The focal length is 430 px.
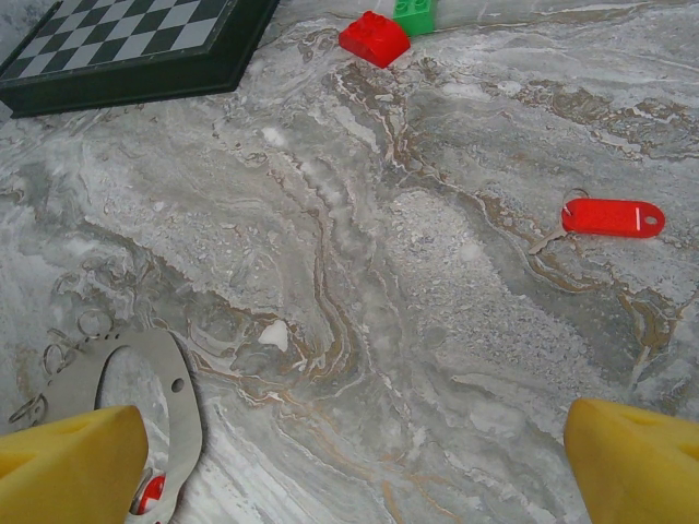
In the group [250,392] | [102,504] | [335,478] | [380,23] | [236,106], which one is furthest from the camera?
[236,106]

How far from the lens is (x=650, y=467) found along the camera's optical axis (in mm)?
69

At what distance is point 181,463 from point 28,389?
0.512 feet

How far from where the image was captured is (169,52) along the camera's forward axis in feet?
1.332

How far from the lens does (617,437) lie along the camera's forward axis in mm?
77

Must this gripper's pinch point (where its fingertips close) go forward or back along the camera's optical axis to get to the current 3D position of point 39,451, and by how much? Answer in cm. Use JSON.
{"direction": "back", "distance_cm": 2.2}

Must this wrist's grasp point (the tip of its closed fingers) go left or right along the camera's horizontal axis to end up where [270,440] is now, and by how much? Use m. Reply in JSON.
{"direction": "left", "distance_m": 0.045}

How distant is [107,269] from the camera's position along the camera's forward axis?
0.344 metres

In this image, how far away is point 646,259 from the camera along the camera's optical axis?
214 millimetres

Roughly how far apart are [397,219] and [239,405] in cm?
14.8

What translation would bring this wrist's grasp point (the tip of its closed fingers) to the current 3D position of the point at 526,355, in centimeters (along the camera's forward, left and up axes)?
(11.7, -8.6, -1.1)

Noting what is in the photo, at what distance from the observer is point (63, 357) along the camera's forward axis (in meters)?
0.313

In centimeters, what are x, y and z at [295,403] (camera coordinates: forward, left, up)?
(23.7, 3.1, -7.9)

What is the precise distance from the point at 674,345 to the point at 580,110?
0.514 ft

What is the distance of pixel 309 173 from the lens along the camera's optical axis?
32.3 cm

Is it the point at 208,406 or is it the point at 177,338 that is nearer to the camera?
the point at 208,406

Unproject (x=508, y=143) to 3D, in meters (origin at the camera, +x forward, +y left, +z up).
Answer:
(0.277, -0.103, 0.078)

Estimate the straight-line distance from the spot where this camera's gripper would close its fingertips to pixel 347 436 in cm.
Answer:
13.8

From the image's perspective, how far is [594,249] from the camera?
8.87 inches

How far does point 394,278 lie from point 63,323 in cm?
26.4

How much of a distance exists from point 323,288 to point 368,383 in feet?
0.222

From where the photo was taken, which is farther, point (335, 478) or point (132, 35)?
point (132, 35)

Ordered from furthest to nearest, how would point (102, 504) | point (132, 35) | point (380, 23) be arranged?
1. point (132, 35)
2. point (380, 23)
3. point (102, 504)

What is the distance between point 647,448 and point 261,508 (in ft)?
0.651

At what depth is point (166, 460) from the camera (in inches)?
9.68

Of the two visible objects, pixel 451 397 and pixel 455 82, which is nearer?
pixel 451 397

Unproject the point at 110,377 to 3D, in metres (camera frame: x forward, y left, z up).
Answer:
(0.289, 0.164, -0.078)
